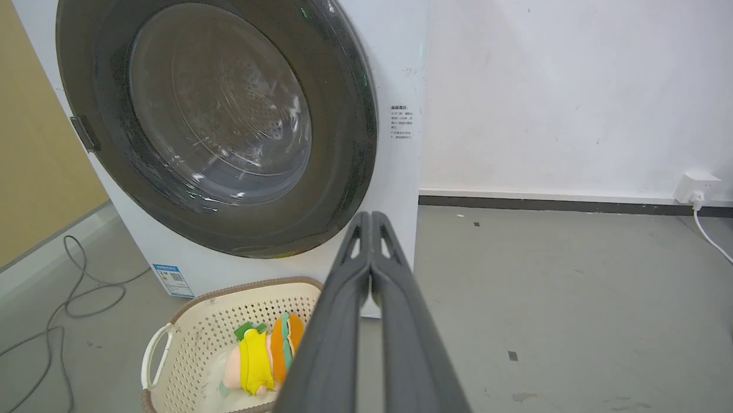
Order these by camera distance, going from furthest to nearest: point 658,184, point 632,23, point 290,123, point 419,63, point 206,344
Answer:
point 658,184 → point 632,23 → point 206,344 → point 290,123 → point 419,63

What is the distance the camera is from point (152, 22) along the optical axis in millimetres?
378

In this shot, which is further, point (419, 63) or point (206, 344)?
point (206, 344)

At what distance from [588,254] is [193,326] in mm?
1015

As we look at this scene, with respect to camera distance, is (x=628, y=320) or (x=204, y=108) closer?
(x=204, y=108)

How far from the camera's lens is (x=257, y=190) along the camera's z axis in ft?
1.73

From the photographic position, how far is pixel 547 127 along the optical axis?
855 millimetres

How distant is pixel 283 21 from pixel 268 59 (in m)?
0.09

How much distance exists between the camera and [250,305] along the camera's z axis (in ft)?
1.96

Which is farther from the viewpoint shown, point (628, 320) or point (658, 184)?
point (658, 184)

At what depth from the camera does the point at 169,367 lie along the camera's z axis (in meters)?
0.47

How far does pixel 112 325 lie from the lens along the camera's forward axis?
27.25 inches

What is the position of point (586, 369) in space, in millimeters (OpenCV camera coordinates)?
(438, 324, 557)

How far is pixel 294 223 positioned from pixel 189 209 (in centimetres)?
20.0

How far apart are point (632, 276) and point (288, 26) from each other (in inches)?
38.44

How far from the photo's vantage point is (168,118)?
488 mm

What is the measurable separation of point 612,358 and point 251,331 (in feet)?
2.44

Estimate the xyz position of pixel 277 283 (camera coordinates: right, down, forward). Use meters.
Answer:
(-0.183, 0.157, 0.590)

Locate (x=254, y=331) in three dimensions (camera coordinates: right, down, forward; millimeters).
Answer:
(-232, 259, 592)

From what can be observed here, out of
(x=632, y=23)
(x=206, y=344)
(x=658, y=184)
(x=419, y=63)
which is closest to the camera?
(x=419, y=63)

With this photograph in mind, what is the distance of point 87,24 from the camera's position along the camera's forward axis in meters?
0.36

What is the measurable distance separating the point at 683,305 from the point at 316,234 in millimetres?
881

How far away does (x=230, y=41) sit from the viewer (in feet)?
1.32
